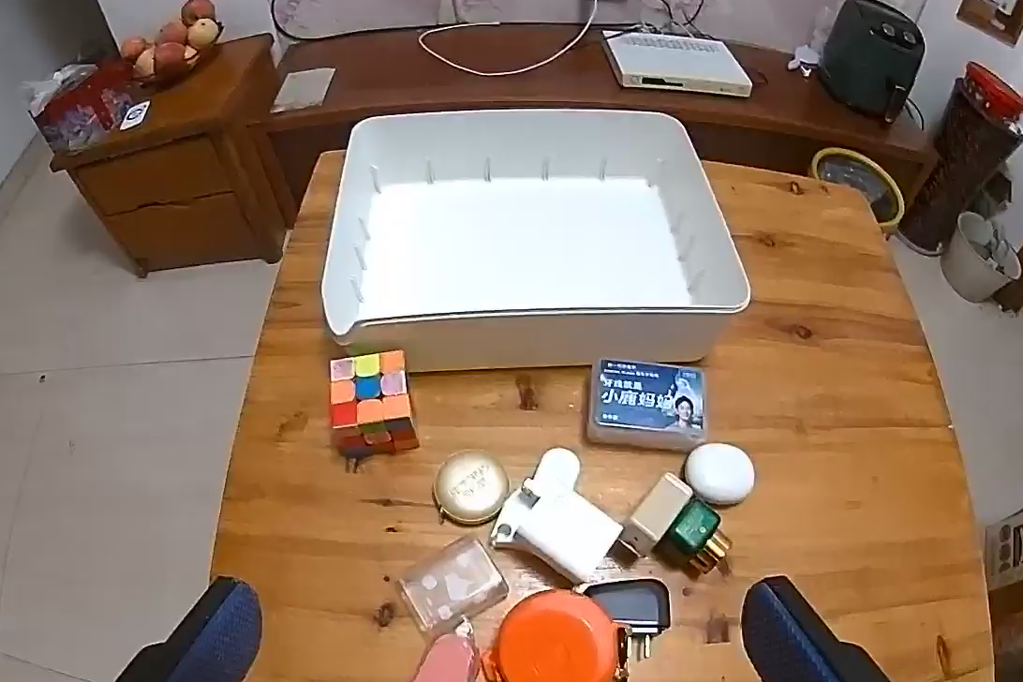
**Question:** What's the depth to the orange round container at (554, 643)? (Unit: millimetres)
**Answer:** Approx. 347 millimetres

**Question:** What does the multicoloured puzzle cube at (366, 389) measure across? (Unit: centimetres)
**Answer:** Approx. 5.8 centimetres

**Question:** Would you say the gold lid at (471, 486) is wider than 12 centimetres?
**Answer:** No

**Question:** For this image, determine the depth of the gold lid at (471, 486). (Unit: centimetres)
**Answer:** Approx. 41.3 centimetres

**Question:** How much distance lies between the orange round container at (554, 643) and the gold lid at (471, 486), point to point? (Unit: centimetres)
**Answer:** Approx. 12.7 centimetres

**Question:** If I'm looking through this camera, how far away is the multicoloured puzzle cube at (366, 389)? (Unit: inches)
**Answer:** Approx. 16.0 inches

